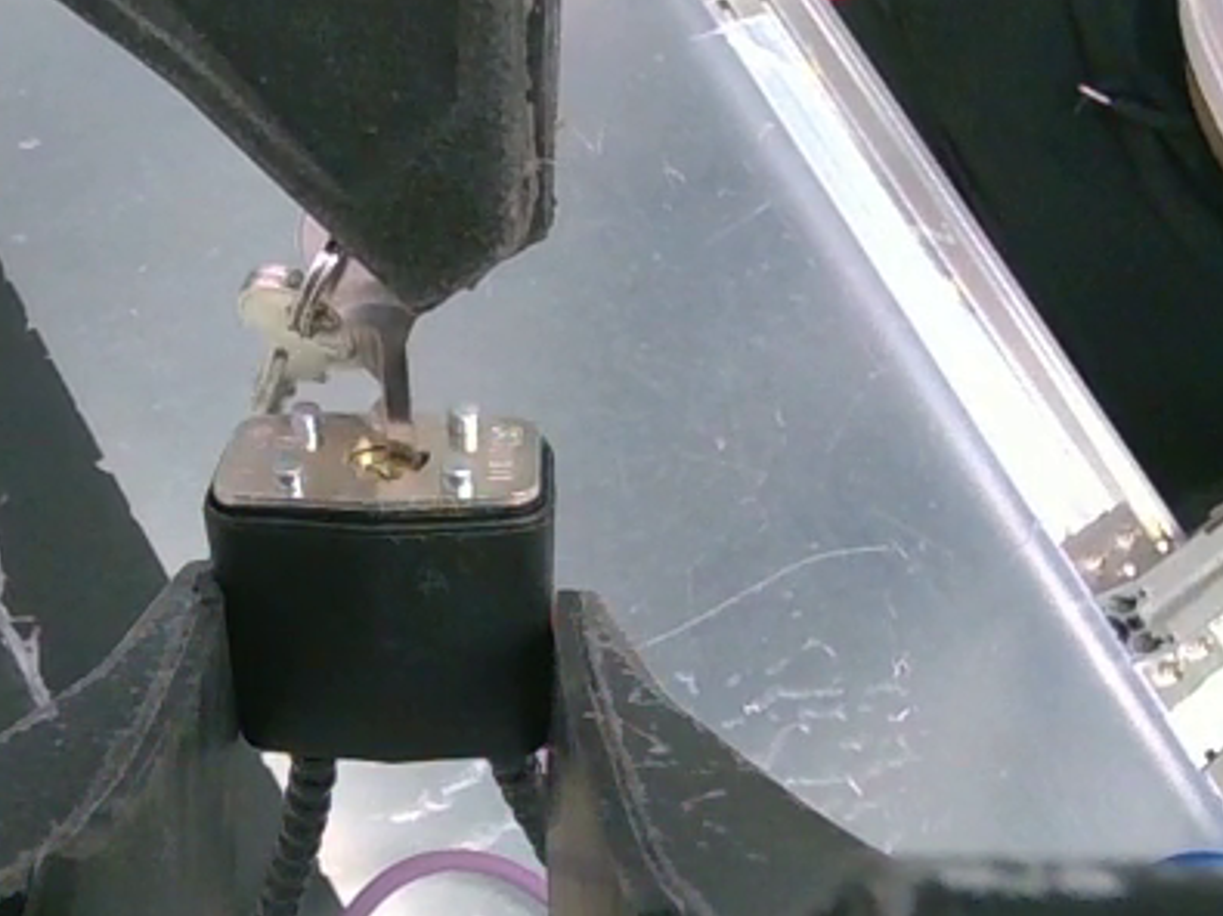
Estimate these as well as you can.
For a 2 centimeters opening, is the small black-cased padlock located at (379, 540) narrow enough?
No.
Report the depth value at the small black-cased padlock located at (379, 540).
Approximately 124 millimeters.
